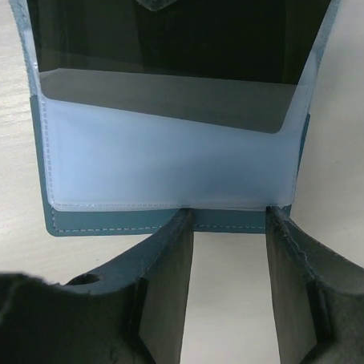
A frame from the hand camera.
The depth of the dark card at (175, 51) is 11 cm.
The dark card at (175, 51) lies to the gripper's left.
